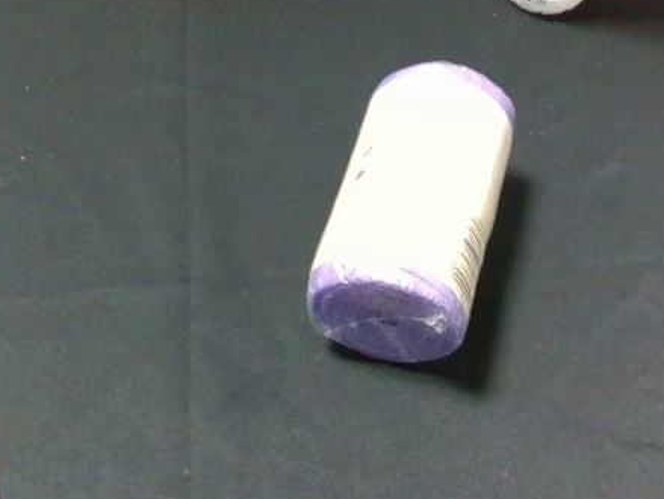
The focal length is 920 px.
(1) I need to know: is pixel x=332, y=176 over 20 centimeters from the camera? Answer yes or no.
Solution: Yes
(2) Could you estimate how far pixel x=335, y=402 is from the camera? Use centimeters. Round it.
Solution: 36 centimeters
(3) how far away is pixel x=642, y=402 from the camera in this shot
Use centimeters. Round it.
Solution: 37 centimeters
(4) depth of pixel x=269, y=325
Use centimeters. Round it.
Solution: 38 centimeters
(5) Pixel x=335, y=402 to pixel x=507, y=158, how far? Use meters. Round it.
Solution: 0.13 meters
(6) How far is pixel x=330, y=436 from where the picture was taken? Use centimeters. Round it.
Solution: 35 centimeters
